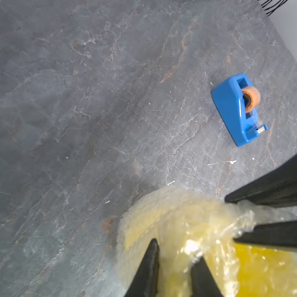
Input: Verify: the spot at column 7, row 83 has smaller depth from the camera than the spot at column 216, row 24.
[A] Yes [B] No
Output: A
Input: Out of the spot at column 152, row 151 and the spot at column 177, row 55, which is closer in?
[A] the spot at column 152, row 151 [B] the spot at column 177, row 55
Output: A
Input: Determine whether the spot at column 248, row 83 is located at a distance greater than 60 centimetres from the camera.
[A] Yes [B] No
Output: B
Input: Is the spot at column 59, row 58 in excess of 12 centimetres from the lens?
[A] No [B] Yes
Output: B
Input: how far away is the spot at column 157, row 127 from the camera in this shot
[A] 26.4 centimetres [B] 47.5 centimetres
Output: A
